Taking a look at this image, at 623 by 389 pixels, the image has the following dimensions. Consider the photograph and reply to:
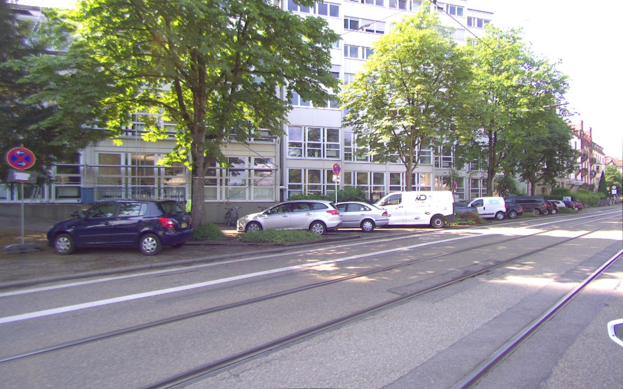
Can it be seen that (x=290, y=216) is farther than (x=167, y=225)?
Yes

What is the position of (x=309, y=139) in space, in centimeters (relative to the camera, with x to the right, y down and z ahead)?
(-37, -506, 2954)

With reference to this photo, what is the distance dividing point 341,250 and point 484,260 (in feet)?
11.9

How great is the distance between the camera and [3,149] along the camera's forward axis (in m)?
10.3

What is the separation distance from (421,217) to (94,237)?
1458 centimetres

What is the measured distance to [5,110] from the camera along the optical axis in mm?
9661

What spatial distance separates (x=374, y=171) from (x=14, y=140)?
27776 millimetres

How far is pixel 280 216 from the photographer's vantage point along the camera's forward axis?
1345cm

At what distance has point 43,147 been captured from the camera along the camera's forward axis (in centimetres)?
930

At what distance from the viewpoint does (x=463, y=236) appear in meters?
12.0

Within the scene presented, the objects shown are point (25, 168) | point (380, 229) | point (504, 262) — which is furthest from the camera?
point (380, 229)

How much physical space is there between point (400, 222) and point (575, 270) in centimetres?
1216

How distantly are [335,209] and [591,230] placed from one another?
1167 centimetres

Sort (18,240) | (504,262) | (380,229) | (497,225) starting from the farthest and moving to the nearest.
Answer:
1. (497,225)
2. (380,229)
3. (18,240)
4. (504,262)

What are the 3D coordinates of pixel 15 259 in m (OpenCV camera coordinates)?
(-6.74, 1.37, 7.21)

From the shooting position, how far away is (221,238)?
10.8 m

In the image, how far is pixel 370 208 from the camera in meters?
15.4

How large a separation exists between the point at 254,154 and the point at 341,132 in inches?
495

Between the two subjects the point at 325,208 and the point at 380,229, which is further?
the point at 380,229

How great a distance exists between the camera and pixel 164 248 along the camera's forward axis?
8.83 m

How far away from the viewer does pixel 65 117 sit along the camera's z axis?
11.1 metres

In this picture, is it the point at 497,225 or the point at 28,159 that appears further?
the point at 497,225

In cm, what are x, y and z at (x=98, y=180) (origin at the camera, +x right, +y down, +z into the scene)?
(-1222, -89, 1810)
